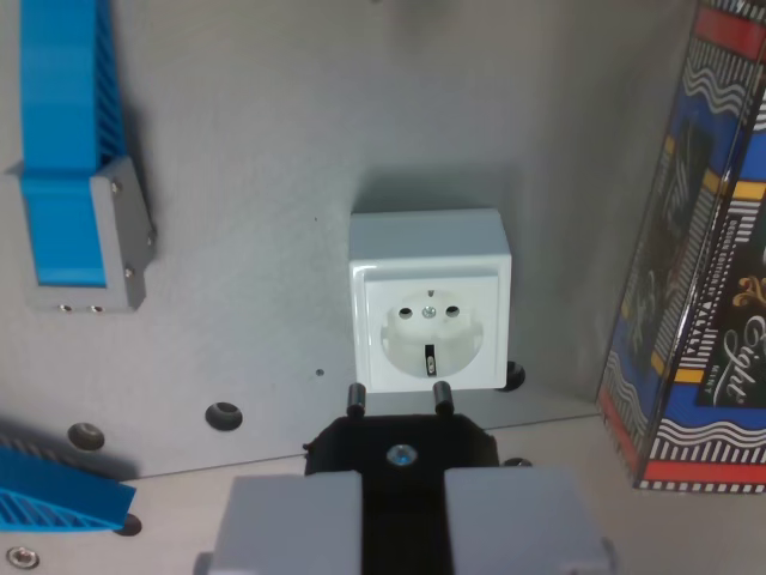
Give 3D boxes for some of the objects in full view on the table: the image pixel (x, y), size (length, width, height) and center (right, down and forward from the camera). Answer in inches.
1. white power socket: [430, 291]; [2.4, 2.4, 1.9]; [0.7, 0.1, 11.8] in

